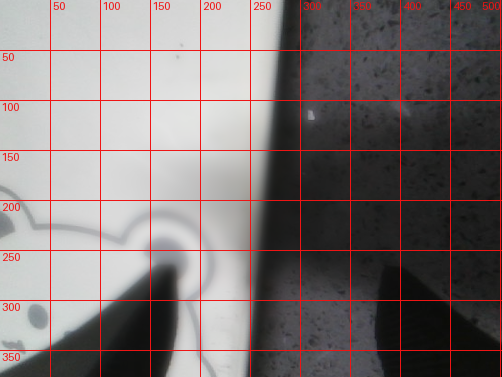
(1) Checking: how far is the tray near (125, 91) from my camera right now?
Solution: 15.8 centimetres
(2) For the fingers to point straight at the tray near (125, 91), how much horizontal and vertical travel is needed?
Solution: 5.3 centimetres left; 4.6 centimetres up
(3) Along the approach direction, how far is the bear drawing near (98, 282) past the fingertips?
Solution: 5.0 centimetres
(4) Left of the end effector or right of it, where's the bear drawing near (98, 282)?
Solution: left
